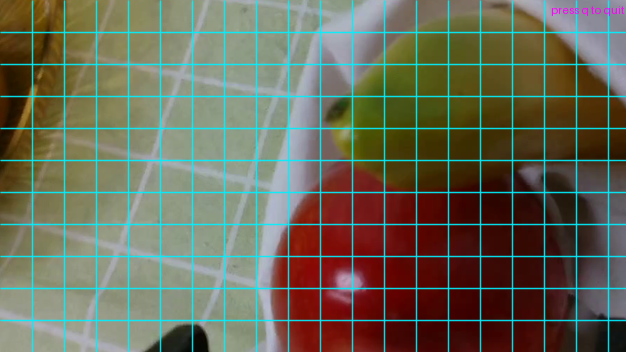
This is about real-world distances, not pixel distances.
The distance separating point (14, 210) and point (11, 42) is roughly 0.074 metres.
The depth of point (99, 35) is 0.297 metres.
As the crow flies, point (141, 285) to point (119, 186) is 0.044 metres.
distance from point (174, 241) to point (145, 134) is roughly 0.049 metres
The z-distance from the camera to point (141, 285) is 0.263 metres.
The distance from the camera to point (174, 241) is 0.265 metres.
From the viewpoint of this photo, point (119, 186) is 0.276 metres away.
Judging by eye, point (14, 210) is 0.285 metres from the camera.
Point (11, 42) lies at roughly 0.294 metres from the camera.
